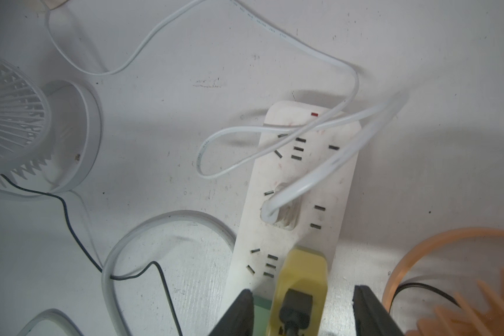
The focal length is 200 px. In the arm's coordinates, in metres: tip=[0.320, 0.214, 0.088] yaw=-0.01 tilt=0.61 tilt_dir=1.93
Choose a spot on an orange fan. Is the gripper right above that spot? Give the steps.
Orange fan: pixel (495, 306)
Spot straight below the gripper: (309, 251)
Offset right in the picture ≈ 0.122 m
Offset up in the picture ≈ -0.024 m
Picture right, in the arm's axes = (cos(yaw), sin(yaw)) = (cos(-0.01), sin(-0.01)) = (1.000, -0.010)
Picture up, in the arm's axes = (-sin(yaw), cos(yaw)) = (0.010, 1.000)
Move = offset right * picture right + offset up * picture up = 0.122 * (1.000, -0.010) + (-0.024) * (0.010, 1.000) = (0.122, -0.025) m
Target = tip + move = (0.320, 0.214) + (0.122, -0.025) = (0.442, 0.189) m
Distance to move = sqrt(0.122^2 + (-0.025)^2) = 0.125 m
Lined up (within 0.02 m)? 0.125 >= 0.02, so no
